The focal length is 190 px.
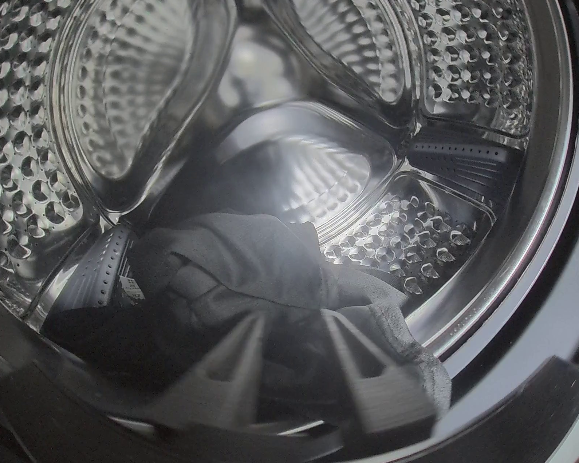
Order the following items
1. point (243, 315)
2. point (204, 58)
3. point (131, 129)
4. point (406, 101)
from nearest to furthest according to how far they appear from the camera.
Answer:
point (243, 315)
point (204, 58)
point (131, 129)
point (406, 101)

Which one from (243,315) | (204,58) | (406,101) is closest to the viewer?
(243,315)

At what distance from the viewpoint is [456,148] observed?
6.64 inches

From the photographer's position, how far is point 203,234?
111 millimetres

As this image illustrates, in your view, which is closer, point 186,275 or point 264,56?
point 186,275

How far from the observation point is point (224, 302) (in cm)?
9.9

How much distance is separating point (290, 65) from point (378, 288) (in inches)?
8.80

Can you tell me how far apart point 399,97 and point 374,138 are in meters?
0.08

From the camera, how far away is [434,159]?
0.21 meters

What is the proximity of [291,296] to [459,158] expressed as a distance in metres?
0.25

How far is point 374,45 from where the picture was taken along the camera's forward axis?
0.562ft

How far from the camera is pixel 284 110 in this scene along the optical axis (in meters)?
0.18

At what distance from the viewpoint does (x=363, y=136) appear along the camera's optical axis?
0.789 feet

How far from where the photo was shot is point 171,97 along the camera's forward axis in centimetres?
14.5

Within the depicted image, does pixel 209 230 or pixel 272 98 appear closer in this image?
pixel 209 230

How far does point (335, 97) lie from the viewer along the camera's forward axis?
0.19 metres

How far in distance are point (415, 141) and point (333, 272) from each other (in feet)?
0.82

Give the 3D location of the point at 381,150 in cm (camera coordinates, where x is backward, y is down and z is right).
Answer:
(-26.8, -12.7, 14.9)

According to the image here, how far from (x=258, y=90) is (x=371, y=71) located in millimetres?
164

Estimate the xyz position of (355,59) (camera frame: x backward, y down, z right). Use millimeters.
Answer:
(-171, -213, 84)

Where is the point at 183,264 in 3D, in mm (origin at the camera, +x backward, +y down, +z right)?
(-100, 20, -61)
